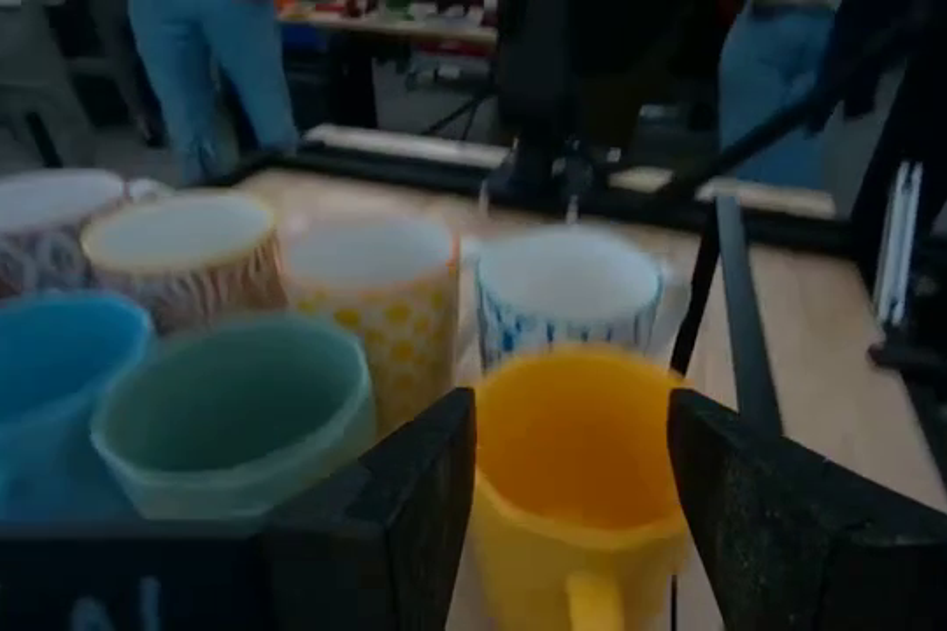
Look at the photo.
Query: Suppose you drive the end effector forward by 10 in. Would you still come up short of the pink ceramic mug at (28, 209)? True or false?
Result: false
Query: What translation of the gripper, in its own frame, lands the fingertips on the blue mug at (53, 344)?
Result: 8.6 in left; 1.5 in down; 5.0 in forward
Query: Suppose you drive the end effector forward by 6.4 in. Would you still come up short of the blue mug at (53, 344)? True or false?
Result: false
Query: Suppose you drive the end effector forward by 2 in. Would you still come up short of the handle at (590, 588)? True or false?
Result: false
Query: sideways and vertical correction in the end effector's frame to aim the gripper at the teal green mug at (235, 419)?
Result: 5.4 in left; 2.7 in down
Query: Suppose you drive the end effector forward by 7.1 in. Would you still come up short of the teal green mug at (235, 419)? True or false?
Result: false
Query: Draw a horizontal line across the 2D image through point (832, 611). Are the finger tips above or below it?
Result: above
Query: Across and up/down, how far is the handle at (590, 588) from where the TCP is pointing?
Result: 0.2 in right; 2.6 in down
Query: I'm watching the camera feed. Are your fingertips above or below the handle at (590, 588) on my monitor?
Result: above
